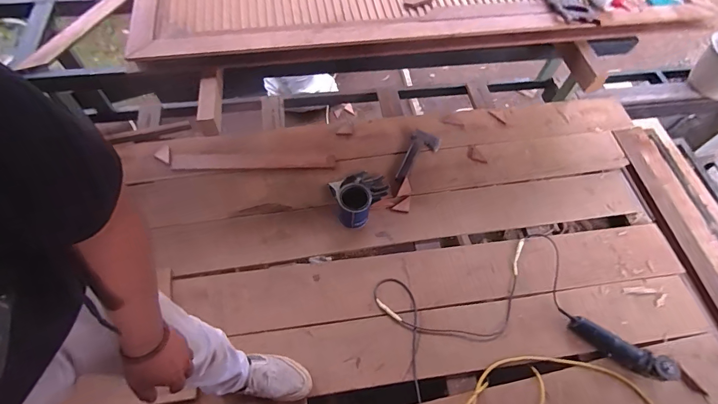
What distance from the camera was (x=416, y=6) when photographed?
117.2 cm

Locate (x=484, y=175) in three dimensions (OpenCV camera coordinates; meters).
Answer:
(0.484, -0.104, 1.468)

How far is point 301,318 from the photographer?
1163mm

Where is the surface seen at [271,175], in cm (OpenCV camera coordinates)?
(-32.6, -9.8, 141.8)

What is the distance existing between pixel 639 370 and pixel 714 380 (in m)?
0.245

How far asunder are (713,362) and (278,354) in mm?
1284

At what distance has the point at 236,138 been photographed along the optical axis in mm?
1477

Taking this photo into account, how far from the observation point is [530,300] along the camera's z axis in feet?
4.021

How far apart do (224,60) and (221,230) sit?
551 millimetres

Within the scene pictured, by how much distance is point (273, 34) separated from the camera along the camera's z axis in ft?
3.417

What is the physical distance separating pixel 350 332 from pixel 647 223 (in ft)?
3.759

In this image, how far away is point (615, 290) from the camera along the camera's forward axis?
1.248m

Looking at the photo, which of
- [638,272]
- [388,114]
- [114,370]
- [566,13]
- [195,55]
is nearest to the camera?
[114,370]

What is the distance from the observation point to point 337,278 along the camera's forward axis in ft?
4.040

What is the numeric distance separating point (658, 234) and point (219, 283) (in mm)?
1542

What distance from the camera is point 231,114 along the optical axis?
1.666 meters

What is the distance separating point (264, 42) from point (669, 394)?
1487mm

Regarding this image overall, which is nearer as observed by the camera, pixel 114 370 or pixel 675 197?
pixel 114 370

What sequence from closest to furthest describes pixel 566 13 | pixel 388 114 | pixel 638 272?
pixel 566 13 → pixel 638 272 → pixel 388 114

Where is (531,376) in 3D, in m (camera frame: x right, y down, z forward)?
(0.503, 0.509, 1.109)

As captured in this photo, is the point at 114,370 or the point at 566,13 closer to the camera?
the point at 114,370

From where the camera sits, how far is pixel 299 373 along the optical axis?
1.045 m
